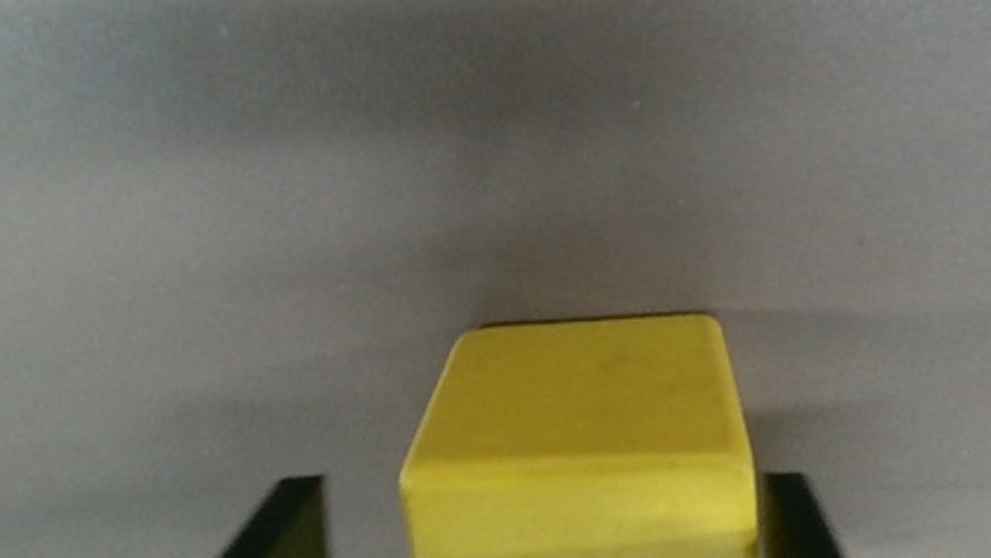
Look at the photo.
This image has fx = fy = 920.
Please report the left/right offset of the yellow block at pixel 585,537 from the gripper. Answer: Right 0.3 inches
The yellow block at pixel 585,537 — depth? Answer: 5.3 inches
